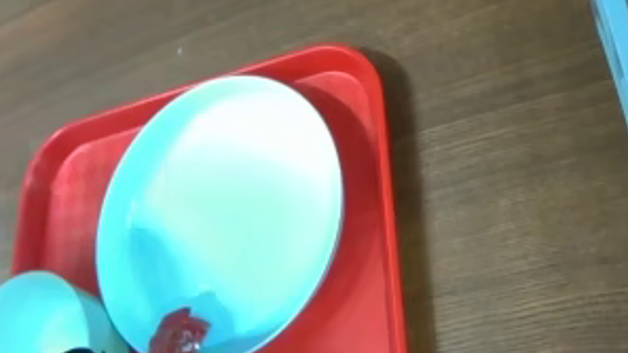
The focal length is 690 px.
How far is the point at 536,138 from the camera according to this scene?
0.369 meters

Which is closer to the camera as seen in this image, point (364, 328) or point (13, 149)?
point (364, 328)

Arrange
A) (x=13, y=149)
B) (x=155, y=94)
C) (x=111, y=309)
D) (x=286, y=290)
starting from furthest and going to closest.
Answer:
(x=13, y=149)
(x=155, y=94)
(x=111, y=309)
(x=286, y=290)

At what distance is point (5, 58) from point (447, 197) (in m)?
0.447

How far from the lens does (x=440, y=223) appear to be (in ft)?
1.263

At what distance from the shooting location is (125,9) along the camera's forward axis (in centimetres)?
58.2

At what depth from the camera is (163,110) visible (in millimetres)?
491

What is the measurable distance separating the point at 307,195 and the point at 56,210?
221mm

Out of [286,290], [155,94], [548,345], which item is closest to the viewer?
[548,345]

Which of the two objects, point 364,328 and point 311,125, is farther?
point 311,125

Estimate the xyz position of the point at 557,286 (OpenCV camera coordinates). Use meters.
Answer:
(0.125, 0.057, 0.341)

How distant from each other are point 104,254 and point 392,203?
0.208 meters

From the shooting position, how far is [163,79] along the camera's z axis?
0.536 metres

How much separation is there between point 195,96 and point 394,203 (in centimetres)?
16.4

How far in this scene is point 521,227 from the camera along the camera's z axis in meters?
0.360

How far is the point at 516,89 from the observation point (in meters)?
0.383

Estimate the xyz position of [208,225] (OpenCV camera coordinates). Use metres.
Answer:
(-0.066, 0.031, 0.467)

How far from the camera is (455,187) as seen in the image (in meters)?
0.386

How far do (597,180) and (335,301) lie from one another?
0.537 feet

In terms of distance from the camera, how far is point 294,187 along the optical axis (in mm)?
438

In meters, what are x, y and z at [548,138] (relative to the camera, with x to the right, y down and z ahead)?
(0.130, -0.021, 0.365)

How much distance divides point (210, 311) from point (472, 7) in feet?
0.820

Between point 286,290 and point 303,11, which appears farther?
point 303,11
